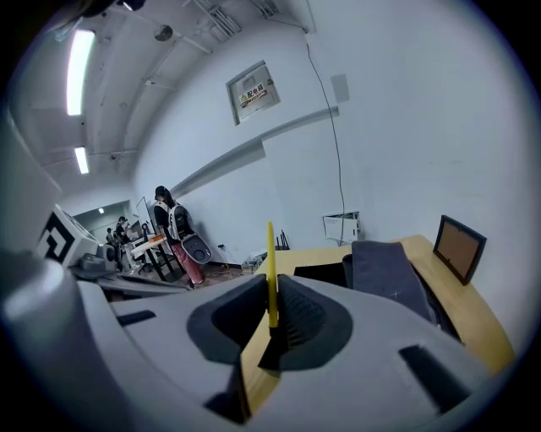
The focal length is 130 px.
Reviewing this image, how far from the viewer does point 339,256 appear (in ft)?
1.299

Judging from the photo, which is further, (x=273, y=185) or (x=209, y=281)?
(x=209, y=281)

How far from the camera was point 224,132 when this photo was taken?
1097 mm

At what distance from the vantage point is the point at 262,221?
1341mm

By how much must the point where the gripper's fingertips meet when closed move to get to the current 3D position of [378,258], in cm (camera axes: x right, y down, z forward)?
(22.6, 4.0, 10.2)

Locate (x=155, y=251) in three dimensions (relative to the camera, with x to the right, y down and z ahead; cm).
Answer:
(-313.0, 101.9, 268.5)

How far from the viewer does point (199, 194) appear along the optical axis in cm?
166.4

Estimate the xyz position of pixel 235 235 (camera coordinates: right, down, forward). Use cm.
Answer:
(-46.2, 28.7, 158.6)

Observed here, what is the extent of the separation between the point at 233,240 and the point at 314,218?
109.2cm

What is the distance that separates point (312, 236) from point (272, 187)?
578mm

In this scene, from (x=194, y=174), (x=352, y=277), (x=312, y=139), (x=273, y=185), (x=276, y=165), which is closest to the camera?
(x=352, y=277)

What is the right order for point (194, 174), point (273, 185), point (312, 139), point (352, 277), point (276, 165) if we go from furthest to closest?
point (194, 174)
point (273, 185)
point (276, 165)
point (312, 139)
point (352, 277)

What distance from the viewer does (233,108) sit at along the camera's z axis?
101.3 cm

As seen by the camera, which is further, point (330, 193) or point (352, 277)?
point (330, 193)

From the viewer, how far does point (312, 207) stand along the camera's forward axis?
1.018 metres

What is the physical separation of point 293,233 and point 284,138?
0.823 metres

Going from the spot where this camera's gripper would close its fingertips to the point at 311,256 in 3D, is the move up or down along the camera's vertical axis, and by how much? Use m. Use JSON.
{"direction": "down", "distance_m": 0.107}

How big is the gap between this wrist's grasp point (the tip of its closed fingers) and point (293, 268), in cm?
34.1

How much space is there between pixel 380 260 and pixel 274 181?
38.75 inches

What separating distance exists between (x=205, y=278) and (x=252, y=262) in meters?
1.054

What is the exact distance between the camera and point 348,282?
20.8cm

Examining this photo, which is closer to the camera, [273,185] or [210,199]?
[273,185]

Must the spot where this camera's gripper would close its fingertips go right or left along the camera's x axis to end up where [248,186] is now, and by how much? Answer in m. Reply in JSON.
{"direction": "left", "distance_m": 0.237}

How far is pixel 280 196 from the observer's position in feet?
3.635

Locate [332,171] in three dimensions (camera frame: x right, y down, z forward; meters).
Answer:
(0.454, -0.312, 0.870)

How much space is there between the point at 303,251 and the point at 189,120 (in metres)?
1.951

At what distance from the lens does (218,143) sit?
1159 millimetres
